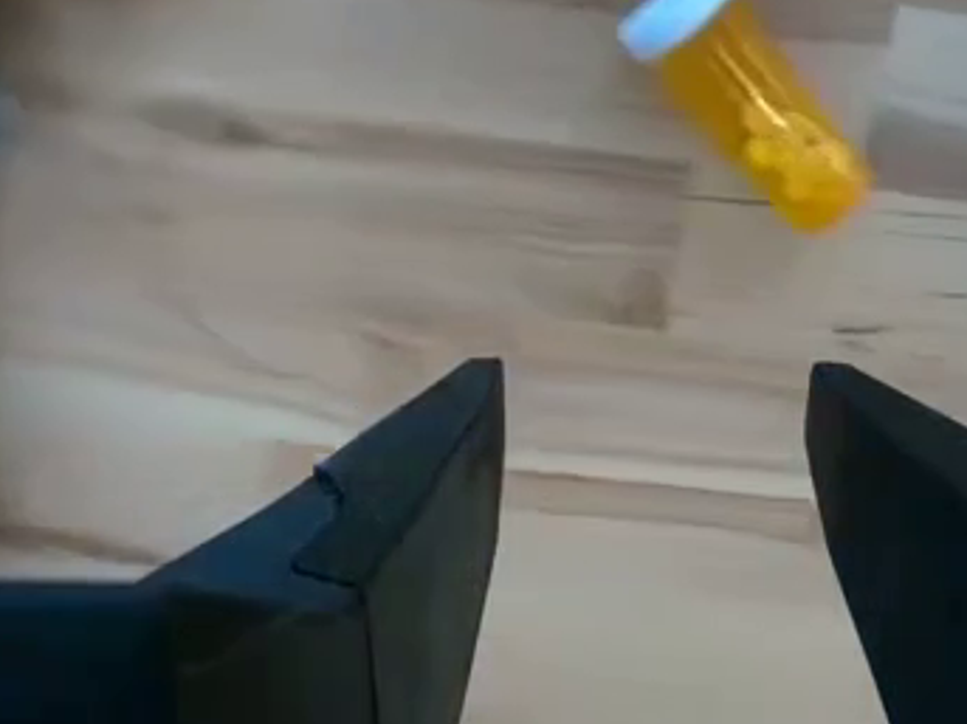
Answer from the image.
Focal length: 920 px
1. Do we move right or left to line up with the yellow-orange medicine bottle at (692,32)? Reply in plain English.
With the gripper as reference, the yellow-orange medicine bottle sits to the right.
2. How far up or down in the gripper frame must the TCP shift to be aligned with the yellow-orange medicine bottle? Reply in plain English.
For the arm to point straight at the yellow-orange medicine bottle, its up/down shift in the gripper's own frame is 32 mm up.
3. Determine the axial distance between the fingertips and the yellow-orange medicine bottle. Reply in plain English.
The axial distance from the jaws to the yellow-orange medicine bottle is 105 mm.
